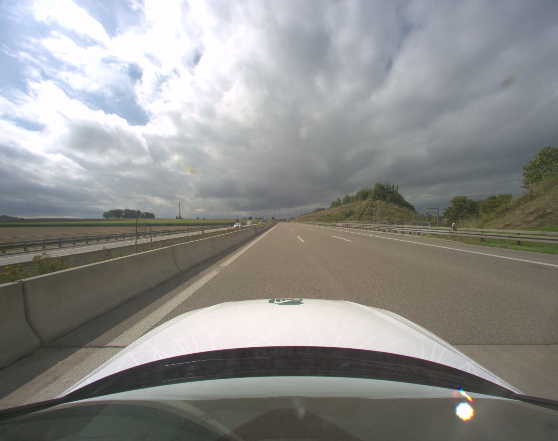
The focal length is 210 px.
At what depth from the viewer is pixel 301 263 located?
744 cm

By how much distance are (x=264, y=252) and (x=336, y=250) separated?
362 cm

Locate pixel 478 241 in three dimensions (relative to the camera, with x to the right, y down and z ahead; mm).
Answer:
(12419, 1375, 13250)

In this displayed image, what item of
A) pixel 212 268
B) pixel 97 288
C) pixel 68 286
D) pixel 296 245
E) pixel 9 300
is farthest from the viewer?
pixel 296 245

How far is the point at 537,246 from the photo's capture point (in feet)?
38.0

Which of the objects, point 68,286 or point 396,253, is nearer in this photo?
point 68,286

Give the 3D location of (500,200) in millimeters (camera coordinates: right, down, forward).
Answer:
(22685, -1927, 21803)

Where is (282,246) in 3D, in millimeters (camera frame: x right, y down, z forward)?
(8, 1616, 12707)

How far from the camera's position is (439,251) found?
9.86 metres

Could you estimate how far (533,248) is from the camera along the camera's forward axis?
9.87 m

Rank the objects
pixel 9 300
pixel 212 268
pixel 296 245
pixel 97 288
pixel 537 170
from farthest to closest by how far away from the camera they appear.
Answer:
1. pixel 537 170
2. pixel 296 245
3. pixel 212 268
4. pixel 97 288
5. pixel 9 300

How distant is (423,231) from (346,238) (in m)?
7.29

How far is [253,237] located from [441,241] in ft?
47.5

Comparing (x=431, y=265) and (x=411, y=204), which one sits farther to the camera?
(x=411, y=204)

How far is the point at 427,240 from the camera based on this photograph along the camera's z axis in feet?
49.4

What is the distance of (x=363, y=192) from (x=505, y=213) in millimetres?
56933

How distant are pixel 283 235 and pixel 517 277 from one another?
17.9 meters

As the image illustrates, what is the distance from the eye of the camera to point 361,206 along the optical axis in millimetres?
60954

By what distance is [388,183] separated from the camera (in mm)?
65205

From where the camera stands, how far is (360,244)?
13028 millimetres

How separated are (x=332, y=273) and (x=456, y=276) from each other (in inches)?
128

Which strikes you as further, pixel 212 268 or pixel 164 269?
pixel 212 268

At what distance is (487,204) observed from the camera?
71.0 ft
